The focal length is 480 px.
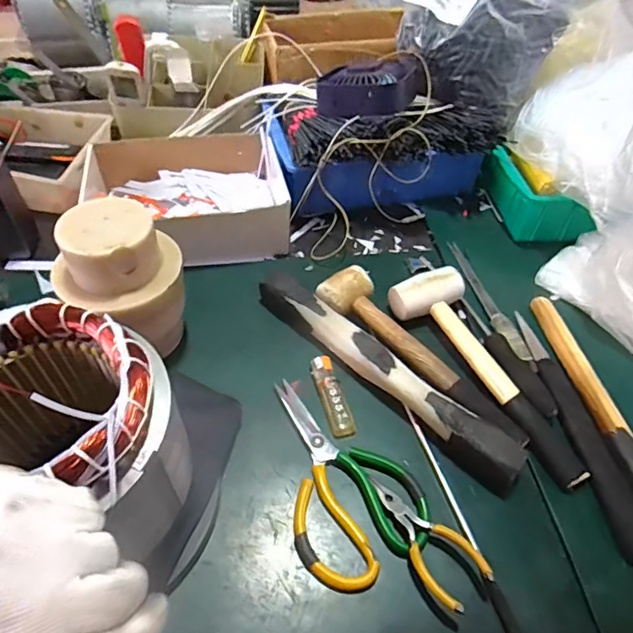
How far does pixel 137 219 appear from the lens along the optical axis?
16.30 inches

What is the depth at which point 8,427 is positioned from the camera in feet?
1.095

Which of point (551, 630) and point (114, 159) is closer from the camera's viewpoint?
point (551, 630)

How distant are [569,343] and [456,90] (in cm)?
38.6

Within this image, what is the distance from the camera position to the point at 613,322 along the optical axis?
0.520 m

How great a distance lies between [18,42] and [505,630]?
1286mm

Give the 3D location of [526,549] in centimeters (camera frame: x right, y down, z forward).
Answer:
(17.4, 19.4, 39.7)

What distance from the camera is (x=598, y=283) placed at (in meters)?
0.538

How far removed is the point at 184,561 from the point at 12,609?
0.202 meters

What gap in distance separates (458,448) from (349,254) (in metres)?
0.294

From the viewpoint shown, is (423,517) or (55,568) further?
(423,517)

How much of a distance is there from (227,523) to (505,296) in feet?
1.335

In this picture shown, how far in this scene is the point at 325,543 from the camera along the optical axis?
0.390 metres

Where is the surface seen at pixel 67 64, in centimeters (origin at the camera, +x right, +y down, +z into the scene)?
(-44.6, -45.1, 85.5)

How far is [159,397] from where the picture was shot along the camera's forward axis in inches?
11.97

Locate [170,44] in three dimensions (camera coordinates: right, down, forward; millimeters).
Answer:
(-240, -445, 781)

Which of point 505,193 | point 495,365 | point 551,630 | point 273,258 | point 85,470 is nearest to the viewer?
point 85,470

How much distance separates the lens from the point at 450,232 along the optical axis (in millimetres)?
655

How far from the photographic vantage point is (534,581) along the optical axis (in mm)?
381

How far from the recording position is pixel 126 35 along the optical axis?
2.199ft

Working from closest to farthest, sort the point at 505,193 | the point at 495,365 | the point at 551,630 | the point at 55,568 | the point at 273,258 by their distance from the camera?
1. the point at 55,568
2. the point at 551,630
3. the point at 495,365
4. the point at 273,258
5. the point at 505,193

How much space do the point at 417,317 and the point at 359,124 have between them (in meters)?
0.255
